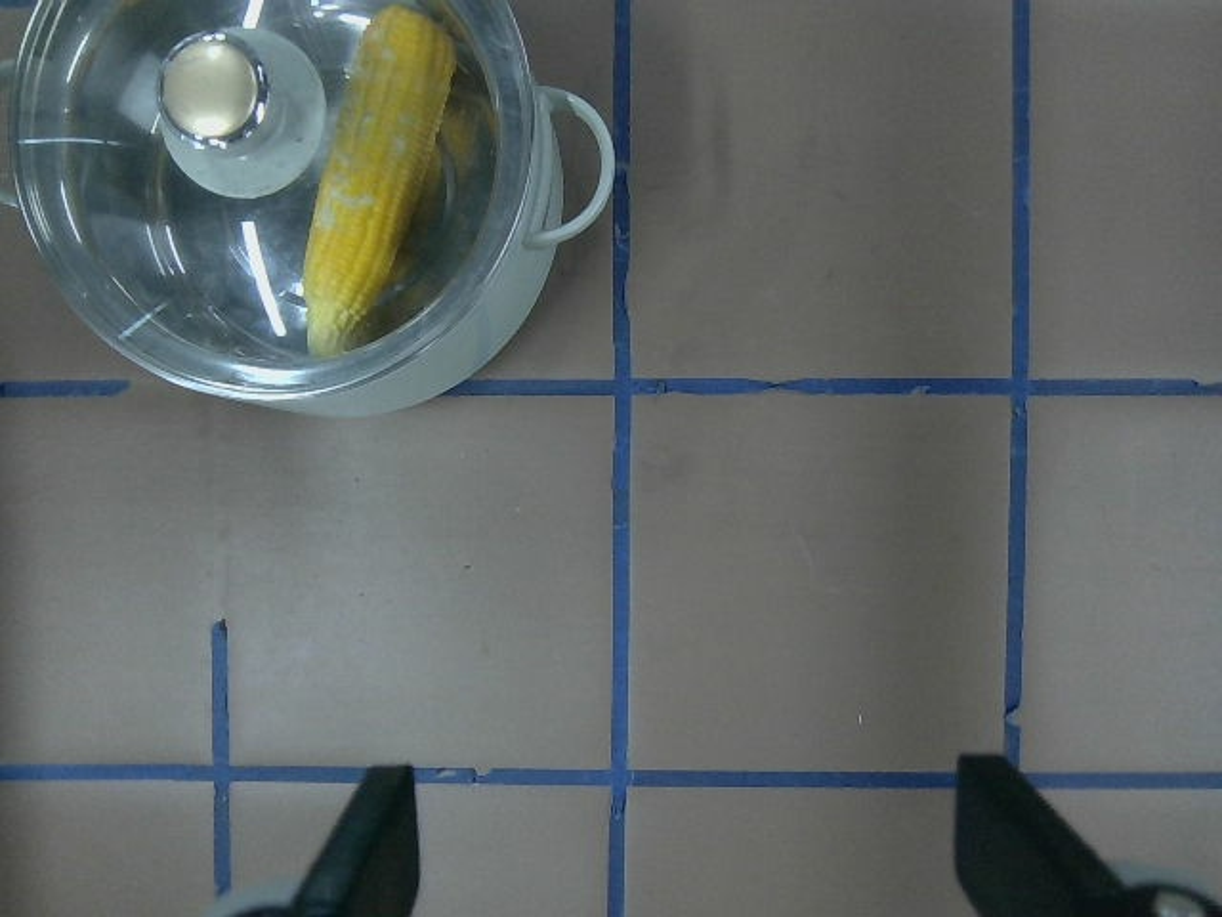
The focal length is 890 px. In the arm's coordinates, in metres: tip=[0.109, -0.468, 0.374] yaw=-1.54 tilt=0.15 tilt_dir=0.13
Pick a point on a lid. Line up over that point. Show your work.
Lid: pixel (117, 268)
Spot straight below the gripper: (648, 575)
Error right in the image ≈ -0.251 m
Error up in the image ≈ 0.163 m
Image right, in the arm's axes = (cos(yaw), sin(yaw)) = (cos(-1.54), sin(-1.54)) = (0.031, -1.000)
Image up, in the arm's axes = (-sin(yaw), cos(yaw)) = (1.000, 0.031)
Move = error right × image right + error up × image up = -0.251 × (0.031, -1.000) + 0.163 × (1.000, 0.031) = (0.155, 0.256) m
Target = tip + move = (0.109, -0.468) + (0.155, 0.256) = (0.264, -0.212) m
Distance to move = √(0.155² + 0.256²) = 0.299 m
Already lined up (within 0.02 m)? 0.299 ≥ 0.02, so no
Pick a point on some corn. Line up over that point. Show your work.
Corn: pixel (384, 172)
Spot straight below the gripper: (648, 575)
Error right in the image ≈ -0.127 m
Error up in the image ≈ 0.210 m
Image right, in the arm's axes = (cos(yaw), sin(yaw)) = (cos(-1.54), sin(-1.54)) = (0.031, -1.000)
Image up, in the arm's axes = (-sin(yaw), cos(yaw)) = (1.000, 0.031)
Move = error right × image right + error up × image up = -0.127 × (0.031, -1.000) + 0.210 × (1.000, 0.031) = (0.206, 0.134) m
Target = tip + move = (0.109, -0.468) + (0.206, 0.134) = (0.315, -0.334) m
Distance to move = √(0.206² + 0.134²) = 0.246 m
Already lined up (within 0.02 m)? 0.246 ≥ 0.02, so no
